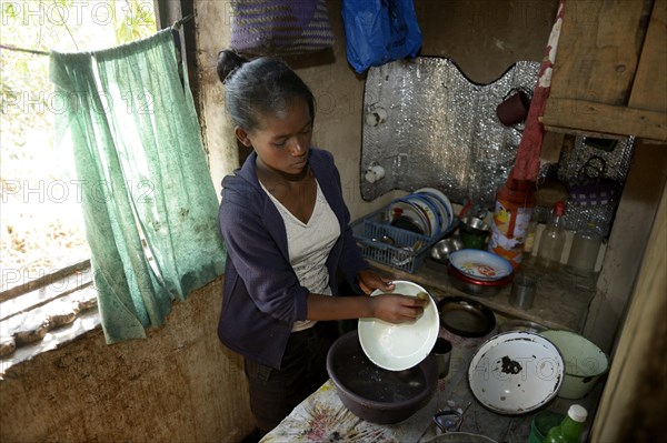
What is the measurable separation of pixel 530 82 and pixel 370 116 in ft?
2.97

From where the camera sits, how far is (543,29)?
7.44 ft

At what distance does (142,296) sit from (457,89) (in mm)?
2041

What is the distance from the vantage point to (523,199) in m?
2.26

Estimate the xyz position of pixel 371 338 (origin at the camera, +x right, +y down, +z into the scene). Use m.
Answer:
(0.13, 0.41, 1.53)

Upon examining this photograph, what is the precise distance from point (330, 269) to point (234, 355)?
0.93 metres

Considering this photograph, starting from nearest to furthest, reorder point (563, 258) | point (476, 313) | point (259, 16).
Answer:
point (259, 16) < point (476, 313) < point (563, 258)

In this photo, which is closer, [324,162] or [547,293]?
[324,162]

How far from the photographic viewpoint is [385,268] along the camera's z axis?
8.30ft

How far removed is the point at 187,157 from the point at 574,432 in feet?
5.14

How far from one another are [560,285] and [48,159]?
2.43m

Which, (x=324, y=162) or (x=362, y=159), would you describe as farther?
(x=362, y=159)

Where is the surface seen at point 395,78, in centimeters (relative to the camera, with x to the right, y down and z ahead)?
(39, -90, 276)

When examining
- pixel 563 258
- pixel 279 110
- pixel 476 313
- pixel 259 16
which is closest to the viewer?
pixel 279 110

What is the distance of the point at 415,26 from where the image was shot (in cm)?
232

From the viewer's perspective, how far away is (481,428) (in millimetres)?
1409

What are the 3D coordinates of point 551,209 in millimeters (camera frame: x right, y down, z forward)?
(1229, -69, 2475)

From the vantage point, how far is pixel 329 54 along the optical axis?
232 cm

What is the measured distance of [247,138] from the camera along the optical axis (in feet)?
4.55

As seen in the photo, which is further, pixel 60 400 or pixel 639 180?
pixel 639 180

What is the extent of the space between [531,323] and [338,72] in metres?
1.60

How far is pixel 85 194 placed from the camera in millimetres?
1472

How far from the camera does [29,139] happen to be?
1.52 metres
